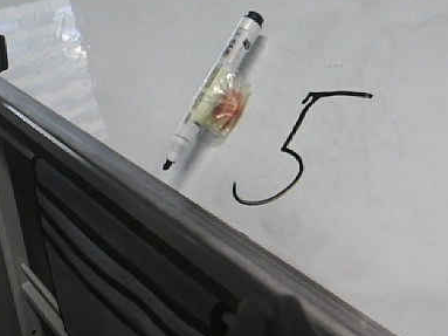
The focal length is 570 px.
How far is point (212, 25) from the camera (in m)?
0.470
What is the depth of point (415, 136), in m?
0.325
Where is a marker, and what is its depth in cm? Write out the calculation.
Pixel: (246, 34)
Endpoints: (165, 170), (258, 13)
Span in the image = sqrt((258 - 165)^2 + (170 - 13)^2) = 182 px
True span ≈ 13.4 cm
Distance from the camera = focal length * true span / span in the image = 570 * 13.4 / 182 = 42.0 cm
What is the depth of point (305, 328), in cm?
9.9
